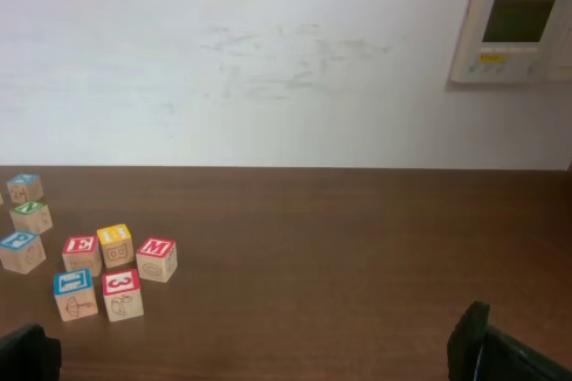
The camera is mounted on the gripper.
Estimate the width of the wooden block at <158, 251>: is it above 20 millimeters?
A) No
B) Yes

B

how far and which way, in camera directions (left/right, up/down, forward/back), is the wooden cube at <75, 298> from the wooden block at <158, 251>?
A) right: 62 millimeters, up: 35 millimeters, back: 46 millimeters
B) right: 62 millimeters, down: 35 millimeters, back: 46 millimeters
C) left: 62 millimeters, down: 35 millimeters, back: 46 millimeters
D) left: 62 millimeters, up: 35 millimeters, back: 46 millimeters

C

